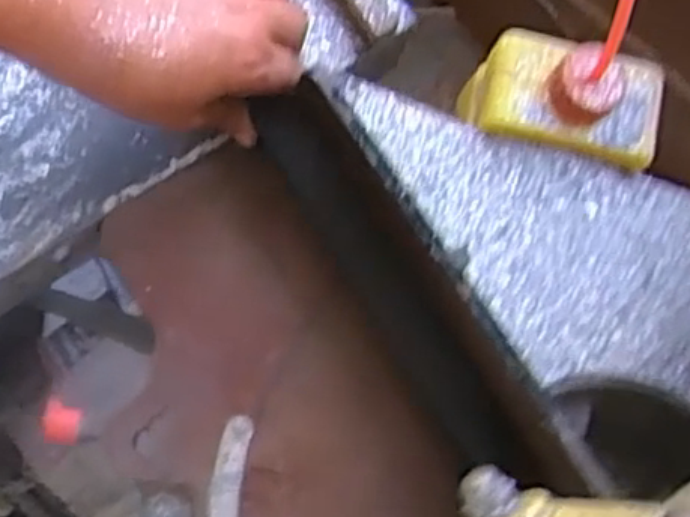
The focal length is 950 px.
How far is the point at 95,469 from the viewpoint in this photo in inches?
41.80

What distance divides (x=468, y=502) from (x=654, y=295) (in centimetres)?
21.8

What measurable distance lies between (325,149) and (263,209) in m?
0.050

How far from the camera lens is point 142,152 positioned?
53.7cm

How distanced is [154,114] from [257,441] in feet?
0.603

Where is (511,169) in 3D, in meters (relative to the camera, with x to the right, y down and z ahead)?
(0.095, -0.051, 0.555)

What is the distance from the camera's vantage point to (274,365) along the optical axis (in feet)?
1.718

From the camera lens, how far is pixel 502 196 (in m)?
0.550

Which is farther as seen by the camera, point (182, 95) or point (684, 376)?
point (684, 376)

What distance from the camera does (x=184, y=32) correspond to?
0.449 m

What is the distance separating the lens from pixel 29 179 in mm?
527

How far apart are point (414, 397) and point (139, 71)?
224mm

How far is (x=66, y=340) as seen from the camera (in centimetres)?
108.0

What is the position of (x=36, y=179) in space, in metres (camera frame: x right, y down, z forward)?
(-0.175, -0.045, 0.527)

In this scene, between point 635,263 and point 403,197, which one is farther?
point 635,263

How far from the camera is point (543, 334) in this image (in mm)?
517

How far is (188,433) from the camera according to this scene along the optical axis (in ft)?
1.684

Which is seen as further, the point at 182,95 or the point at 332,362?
the point at 332,362

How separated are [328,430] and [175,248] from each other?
0.430ft

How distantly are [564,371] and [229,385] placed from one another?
17.7 cm

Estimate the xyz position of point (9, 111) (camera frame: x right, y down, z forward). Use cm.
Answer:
(-19.3, -8.4, 53.2)
